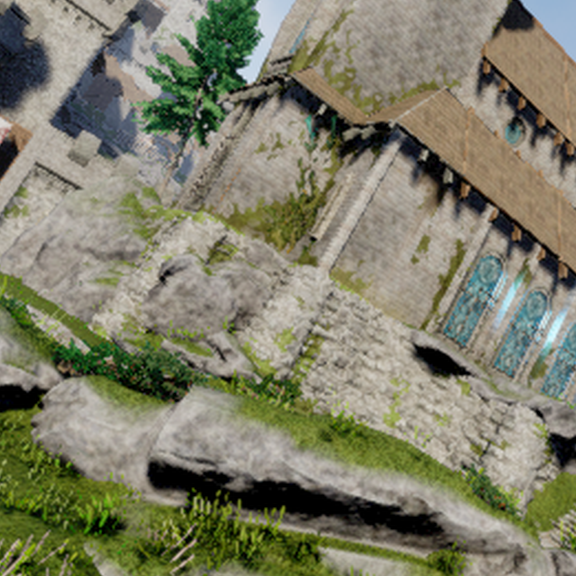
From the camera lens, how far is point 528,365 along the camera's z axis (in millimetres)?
28175

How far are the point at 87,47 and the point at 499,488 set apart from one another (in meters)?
48.6

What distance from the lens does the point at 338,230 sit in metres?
23.9

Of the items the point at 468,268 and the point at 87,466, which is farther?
the point at 468,268

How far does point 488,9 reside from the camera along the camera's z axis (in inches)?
1120

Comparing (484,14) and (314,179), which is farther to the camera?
(484,14)

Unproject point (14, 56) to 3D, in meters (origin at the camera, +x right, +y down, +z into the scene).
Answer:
(-18.50, -16.42, 53.05)

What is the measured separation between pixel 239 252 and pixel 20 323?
10008 millimetres

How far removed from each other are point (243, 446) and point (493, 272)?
16747 mm

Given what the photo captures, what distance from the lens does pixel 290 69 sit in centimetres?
2690

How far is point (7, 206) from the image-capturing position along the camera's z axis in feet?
167

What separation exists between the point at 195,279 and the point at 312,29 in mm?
11005

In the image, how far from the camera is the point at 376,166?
24.1 metres

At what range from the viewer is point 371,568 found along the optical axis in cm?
1224

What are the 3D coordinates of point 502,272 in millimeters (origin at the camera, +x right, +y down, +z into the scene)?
(8613, -652, 26991)

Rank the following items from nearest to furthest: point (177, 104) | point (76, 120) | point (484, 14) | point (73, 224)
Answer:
point (484, 14), point (73, 224), point (177, 104), point (76, 120)

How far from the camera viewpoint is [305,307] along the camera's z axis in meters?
22.8

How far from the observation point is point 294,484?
12715mm

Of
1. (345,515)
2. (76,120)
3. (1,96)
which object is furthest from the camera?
(76,120)

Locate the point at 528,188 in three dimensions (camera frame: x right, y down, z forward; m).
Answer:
(10.06, -4.16, 27.82)

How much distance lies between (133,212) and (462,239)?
1317 centimetres

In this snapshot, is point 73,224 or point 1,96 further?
point 1,96

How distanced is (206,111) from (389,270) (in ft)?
50.5
